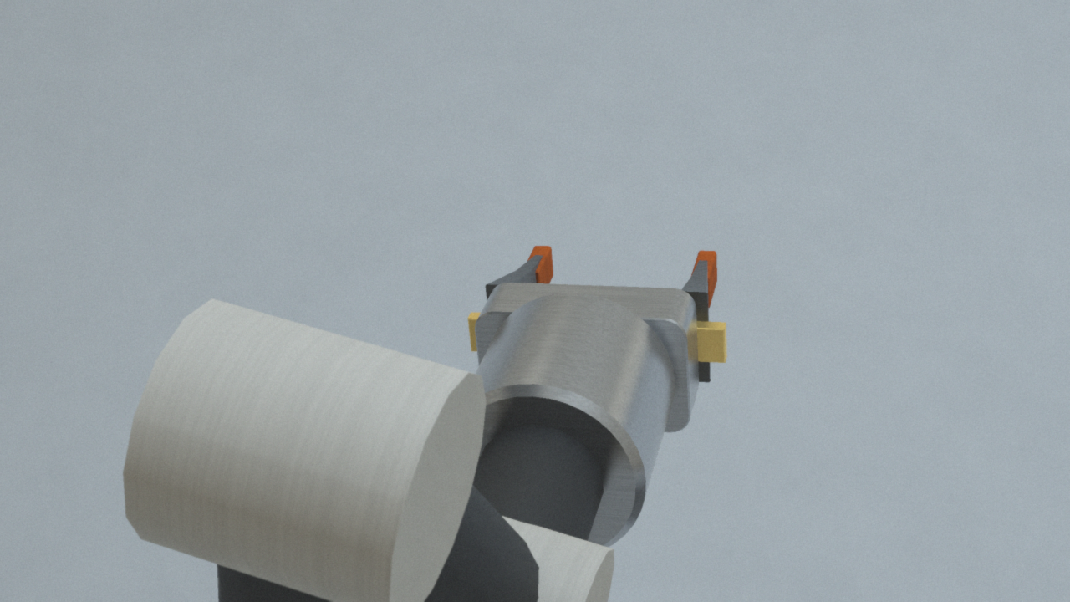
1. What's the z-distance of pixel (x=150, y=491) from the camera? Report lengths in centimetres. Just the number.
34.6
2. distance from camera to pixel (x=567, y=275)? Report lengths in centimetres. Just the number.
119.5
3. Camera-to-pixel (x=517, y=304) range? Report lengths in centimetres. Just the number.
61.6
